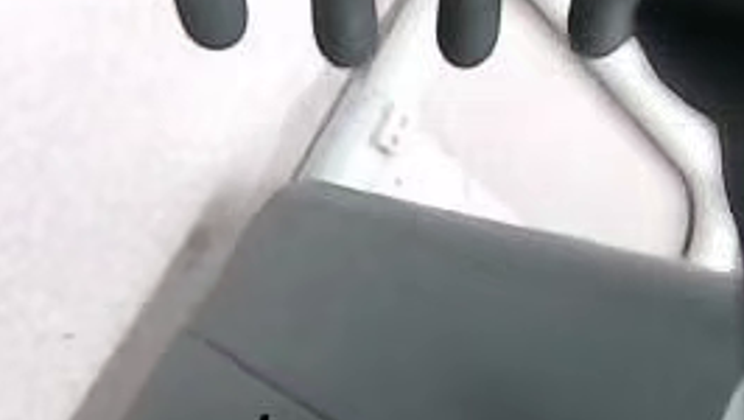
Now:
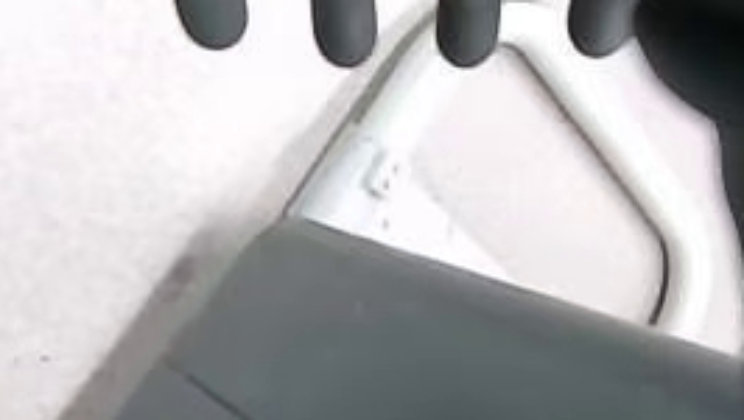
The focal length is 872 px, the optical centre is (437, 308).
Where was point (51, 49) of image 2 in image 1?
[47, 25]
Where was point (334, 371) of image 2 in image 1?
[347, 326]
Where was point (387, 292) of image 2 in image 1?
[395, 244]
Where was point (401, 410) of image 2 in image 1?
[414, 358]
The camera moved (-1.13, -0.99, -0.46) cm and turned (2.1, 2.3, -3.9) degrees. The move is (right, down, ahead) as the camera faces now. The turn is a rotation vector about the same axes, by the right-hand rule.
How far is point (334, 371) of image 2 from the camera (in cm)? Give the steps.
Same point in image 1: (347, 326)
Lens distortion: small
Without the rotation = (347, 326) rotated by (-2.1, -2.3, 3.9) degrees = (309, 351)
Parallax in x = 309 - 334 = -25 px
Pixels from centre = 309 - 437 = -128 px
Depth = (focal length * move right - pixels from centre * move ahead) / parallax = (872 * (-1.13) - (-128) * (-0.46)) / (-25) = (-985.36 - 58.88) / (-25) = -1044.24 / (-25) = 41.8 cm
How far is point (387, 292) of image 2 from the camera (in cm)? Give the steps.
Same point in image 1: (395, 244)
Lens distortion: small
Without the rotation = (395, 244) rotated by (-2.1, -2.3, 3.9) degrees = (363, 272)
Parallax in x = 363 - 387 = -24 px
Pixels from centre = 363 - 437 = -74 px
Depth = (focal length * move right - pixels from centre * move ahead) / parallax = (872 * (-1.13) - (-74) * (-0.46)) / (-24) = (-985.36 - 34.04) / (-24) = -1019.4 / (-24) = 42.5 cm
